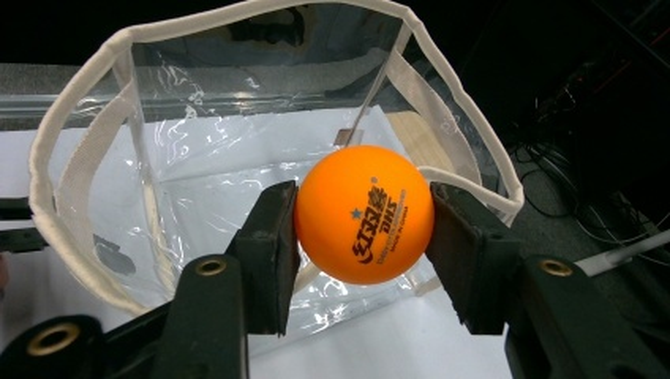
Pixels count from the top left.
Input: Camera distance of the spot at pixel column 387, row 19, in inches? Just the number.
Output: 11.6
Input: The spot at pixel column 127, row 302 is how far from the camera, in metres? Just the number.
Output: 0.125
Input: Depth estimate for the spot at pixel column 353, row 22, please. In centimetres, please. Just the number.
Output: 29.7
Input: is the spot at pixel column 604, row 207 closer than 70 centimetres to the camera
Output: no
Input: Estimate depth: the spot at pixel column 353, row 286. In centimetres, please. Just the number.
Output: 36.4
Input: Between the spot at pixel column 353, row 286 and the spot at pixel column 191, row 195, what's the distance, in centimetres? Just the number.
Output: 19.9
